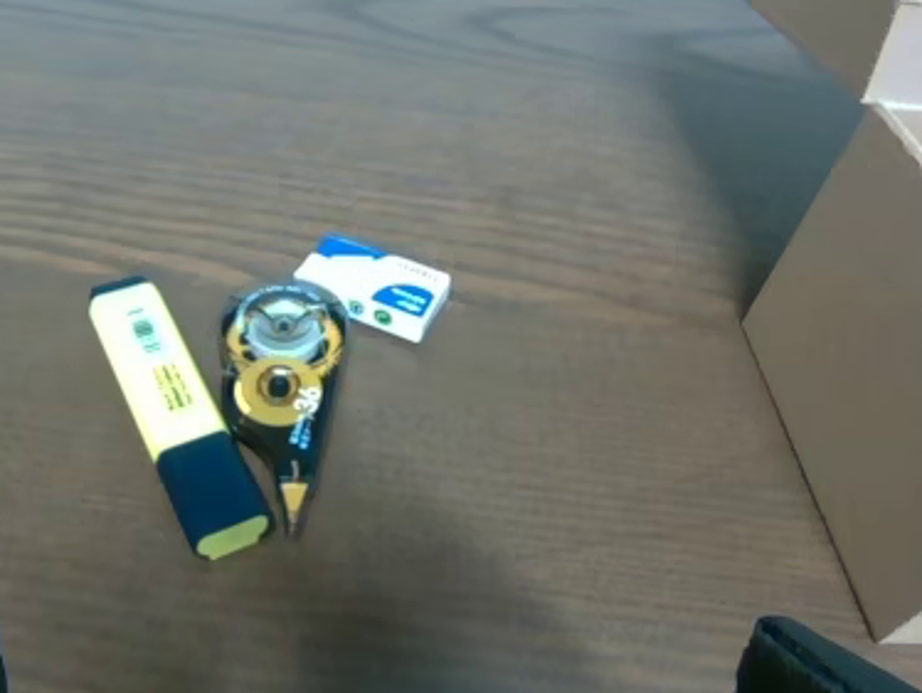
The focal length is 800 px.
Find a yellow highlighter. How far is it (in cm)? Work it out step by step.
Pixel: (218, 499)
Opposite edges: (142, 431), (210, 397)
Span in the image = √((210 - 142)² + (431 - 397)²) = 76 px
True span ≈ 2.4 cm
Distance = focal length × true span / span in the image = 800 × 2.4 / 76 = 25.3 cm
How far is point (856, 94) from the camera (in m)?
0.252
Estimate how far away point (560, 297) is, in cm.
32.6
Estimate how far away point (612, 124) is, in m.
0.418
